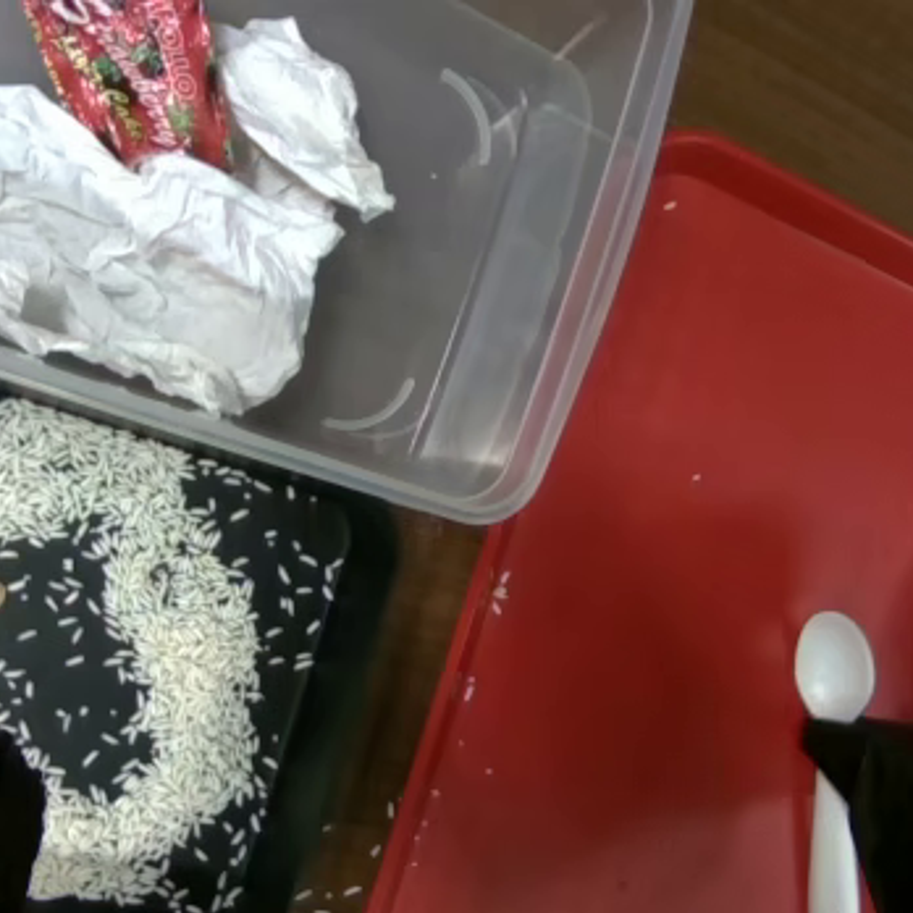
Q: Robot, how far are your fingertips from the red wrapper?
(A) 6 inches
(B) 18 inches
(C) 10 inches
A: (C) 10 inches
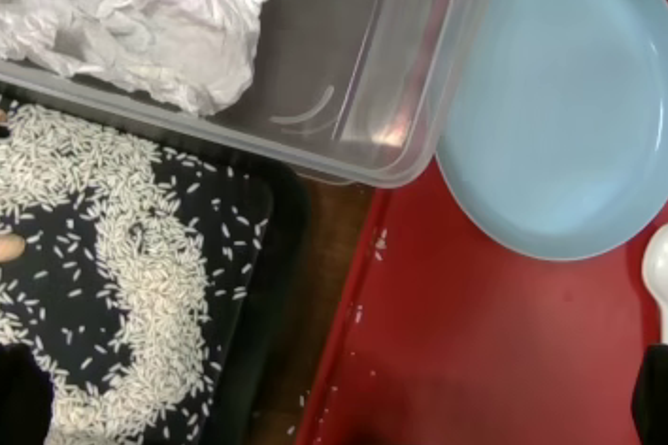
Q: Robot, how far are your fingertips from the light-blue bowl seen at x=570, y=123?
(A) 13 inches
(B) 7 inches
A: (A) 13 inches
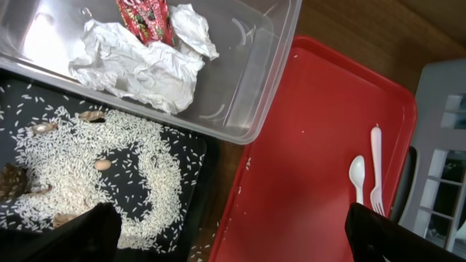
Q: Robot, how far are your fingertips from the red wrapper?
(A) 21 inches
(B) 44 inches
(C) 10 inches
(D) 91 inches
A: (C) 10 inches
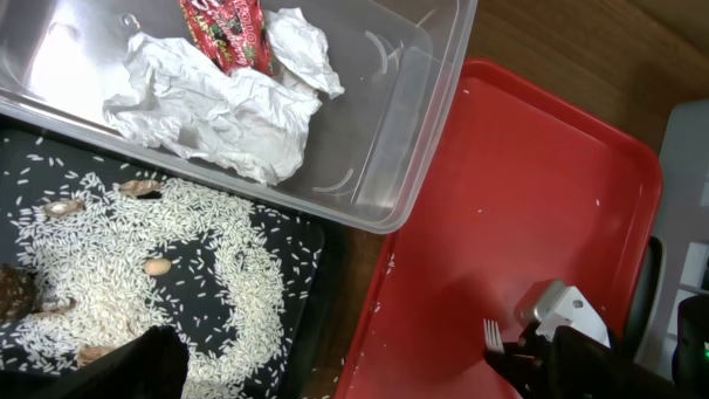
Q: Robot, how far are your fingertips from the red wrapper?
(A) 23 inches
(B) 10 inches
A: (B) 10 inches
